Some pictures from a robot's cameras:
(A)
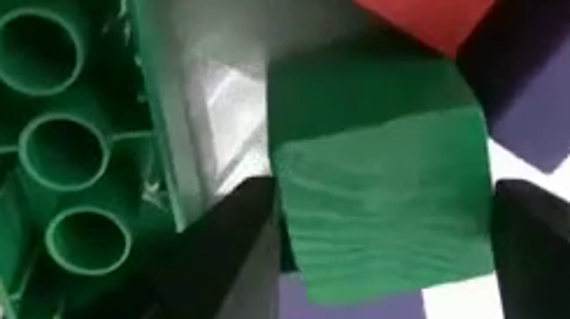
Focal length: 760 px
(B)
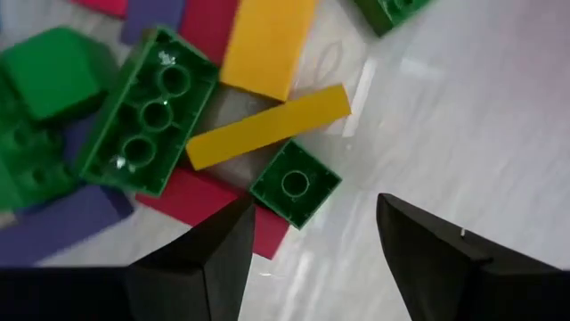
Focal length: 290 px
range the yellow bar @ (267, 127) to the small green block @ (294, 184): 0.031 meters
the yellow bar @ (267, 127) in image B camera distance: 0.130 meters
